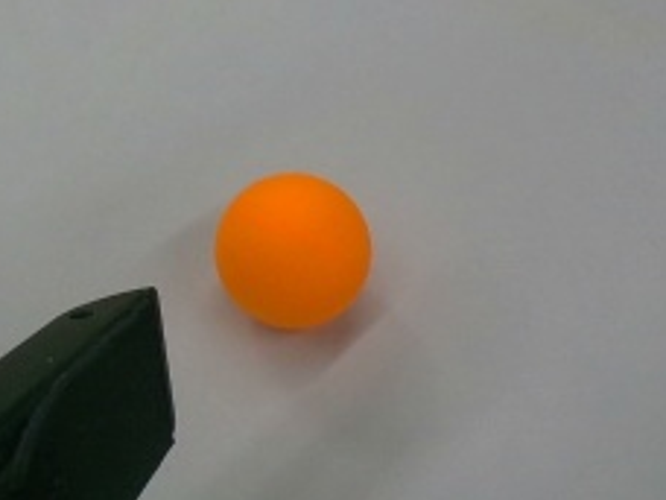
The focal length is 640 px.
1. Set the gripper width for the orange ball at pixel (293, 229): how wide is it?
The real-world width of the orange ball at pixel (293, 229) is close to 38 millimeters.
